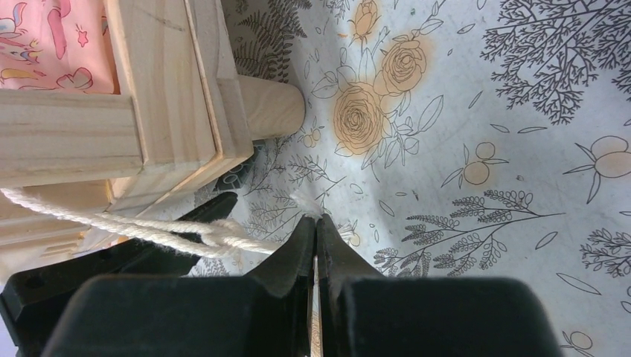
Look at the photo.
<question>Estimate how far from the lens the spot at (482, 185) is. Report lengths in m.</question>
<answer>Roughly 0.146 m.</answer>
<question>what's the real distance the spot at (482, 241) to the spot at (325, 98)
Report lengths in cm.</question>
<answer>My estimate is 12.7 cm.</answer>
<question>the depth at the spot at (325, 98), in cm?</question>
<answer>Close to 21.3 cm.</answer>
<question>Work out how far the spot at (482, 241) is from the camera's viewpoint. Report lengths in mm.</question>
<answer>Roughly 149 mm from the viewpoint.</answer>
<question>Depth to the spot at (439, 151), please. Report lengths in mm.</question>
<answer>Looks like 159 mm.</answer>
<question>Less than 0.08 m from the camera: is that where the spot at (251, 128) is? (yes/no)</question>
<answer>No.</answer>
